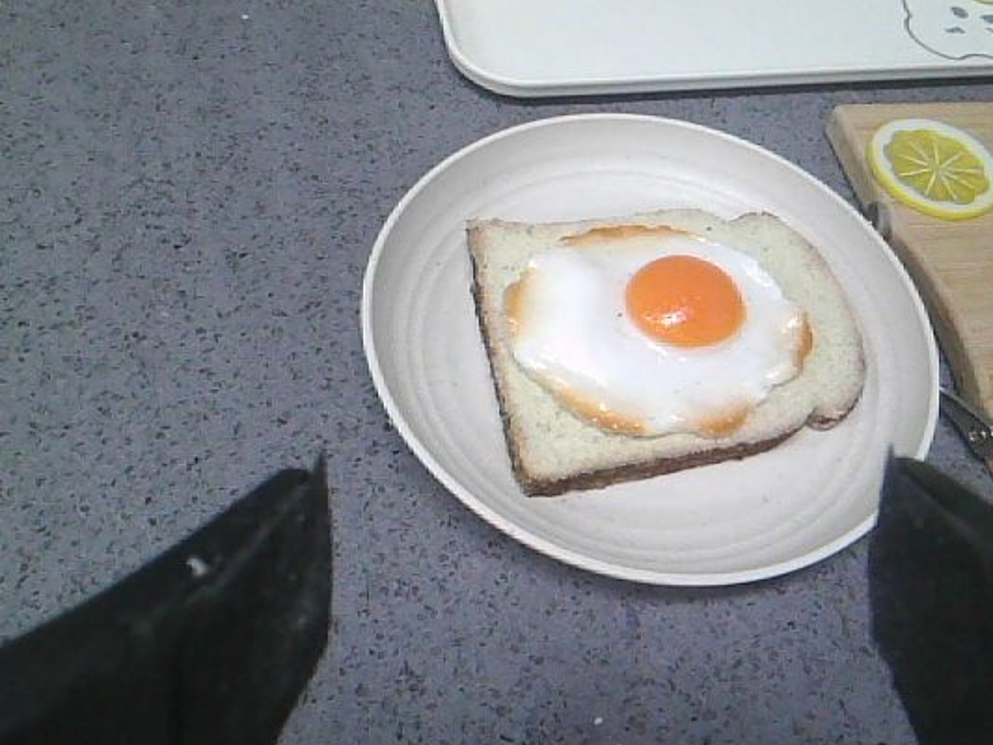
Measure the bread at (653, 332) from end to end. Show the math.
Actual span ≈ 13.4 cm
Edge pixels: (491, 362), (845, 297)
Apparent span = √((845 − 491)² + (362 − 297)²) = 360 px
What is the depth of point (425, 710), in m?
0.248
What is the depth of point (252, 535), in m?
0.086
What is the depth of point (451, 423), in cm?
29.6
